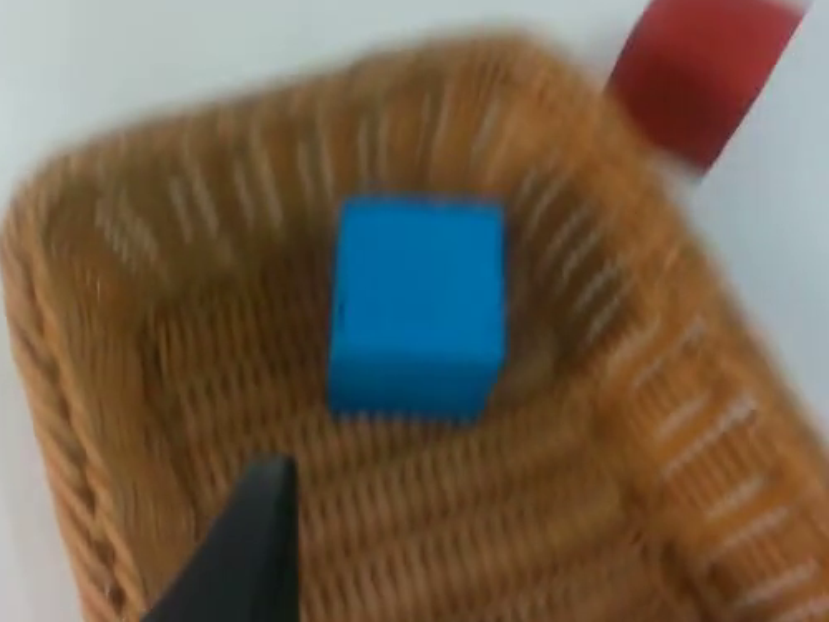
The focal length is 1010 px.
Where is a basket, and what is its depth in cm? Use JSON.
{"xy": [35, 261], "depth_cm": 29.5}
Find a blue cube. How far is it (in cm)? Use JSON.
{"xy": [418, 307], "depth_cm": 29.4}
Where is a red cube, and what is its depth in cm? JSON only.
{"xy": [703, 57], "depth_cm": 35.5}
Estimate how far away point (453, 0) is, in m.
0.435
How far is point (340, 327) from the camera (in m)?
0.292
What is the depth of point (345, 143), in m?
0.343
